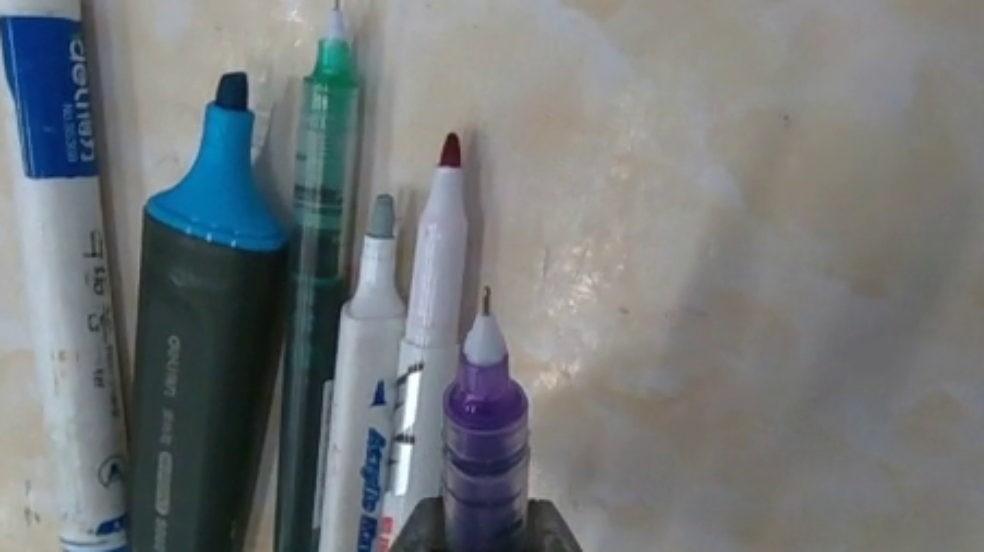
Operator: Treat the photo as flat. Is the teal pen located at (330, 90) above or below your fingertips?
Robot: The teal pen located at (330, 90) appears above the fingertips in the photo.
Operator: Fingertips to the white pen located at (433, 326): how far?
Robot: Close to 0.033 m.
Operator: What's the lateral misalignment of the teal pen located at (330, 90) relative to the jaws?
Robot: 0.027 m left.
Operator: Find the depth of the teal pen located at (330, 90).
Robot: It's roughly 0.154 m from the lens.
